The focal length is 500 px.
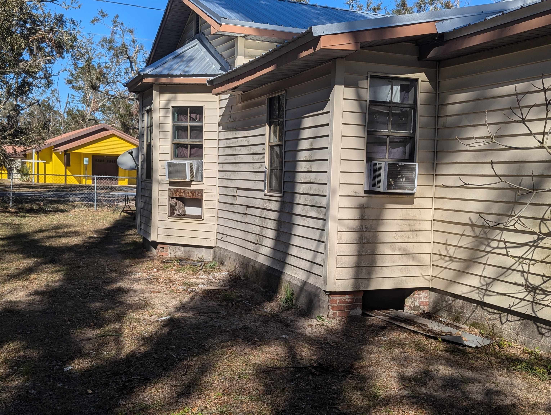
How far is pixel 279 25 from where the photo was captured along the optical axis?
9227mm

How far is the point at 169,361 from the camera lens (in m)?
4.92

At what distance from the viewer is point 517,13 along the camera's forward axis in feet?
15.5

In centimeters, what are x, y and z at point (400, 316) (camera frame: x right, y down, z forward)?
(156, 136, 626)

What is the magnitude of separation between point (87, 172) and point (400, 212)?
36.6 meters

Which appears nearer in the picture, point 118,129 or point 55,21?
point 55,21

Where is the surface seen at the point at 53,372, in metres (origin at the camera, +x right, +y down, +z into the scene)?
(-2.03, 1.51, 4.59)

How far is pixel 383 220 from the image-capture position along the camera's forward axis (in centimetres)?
617

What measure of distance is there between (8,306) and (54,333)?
1481mm

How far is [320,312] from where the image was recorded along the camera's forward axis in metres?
6.27

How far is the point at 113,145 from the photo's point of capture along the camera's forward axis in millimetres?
38812

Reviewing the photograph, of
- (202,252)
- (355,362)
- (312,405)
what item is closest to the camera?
(312,405)

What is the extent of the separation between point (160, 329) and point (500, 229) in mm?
3980

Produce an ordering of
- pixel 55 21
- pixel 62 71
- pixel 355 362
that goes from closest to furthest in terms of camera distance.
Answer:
1. pixel 355 362
2. pixel 55 21
3. pixel 62 71

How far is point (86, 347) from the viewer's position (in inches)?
208

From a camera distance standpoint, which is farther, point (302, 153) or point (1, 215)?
point (1, 215)

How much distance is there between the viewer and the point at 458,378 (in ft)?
14.8

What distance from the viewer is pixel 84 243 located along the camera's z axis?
40.8ft

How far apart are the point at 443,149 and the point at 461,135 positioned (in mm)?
335

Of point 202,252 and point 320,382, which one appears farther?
point 202,252

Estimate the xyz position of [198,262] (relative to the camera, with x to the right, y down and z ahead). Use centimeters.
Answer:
(-151, 108, 990)

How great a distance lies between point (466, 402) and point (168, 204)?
731cm

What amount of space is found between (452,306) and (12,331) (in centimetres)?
514
